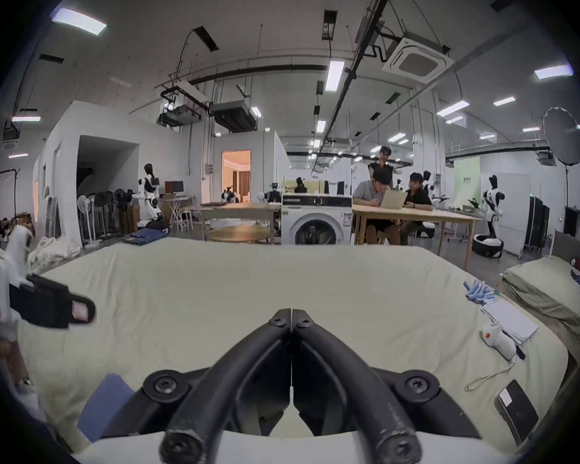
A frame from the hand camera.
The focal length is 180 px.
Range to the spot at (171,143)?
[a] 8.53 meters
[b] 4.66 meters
b

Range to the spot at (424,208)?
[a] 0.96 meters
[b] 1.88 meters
b

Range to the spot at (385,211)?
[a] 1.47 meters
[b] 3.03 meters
a

